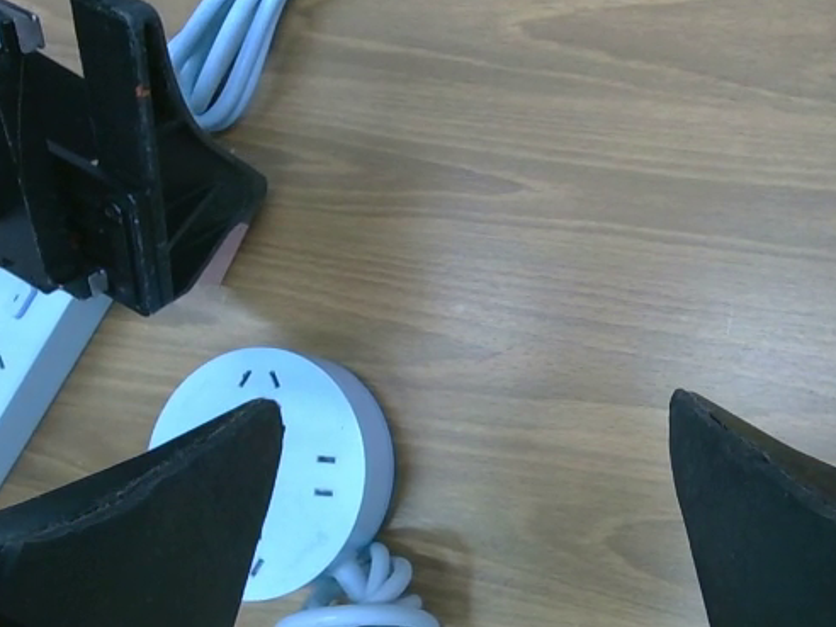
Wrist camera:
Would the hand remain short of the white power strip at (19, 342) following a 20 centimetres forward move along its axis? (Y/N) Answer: N.
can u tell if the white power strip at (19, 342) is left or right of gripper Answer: Pretty sure it's left.
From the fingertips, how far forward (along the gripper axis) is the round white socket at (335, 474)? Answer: The round white socket at (335, 474): 4.1 centimetres.
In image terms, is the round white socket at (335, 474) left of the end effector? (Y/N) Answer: Y.
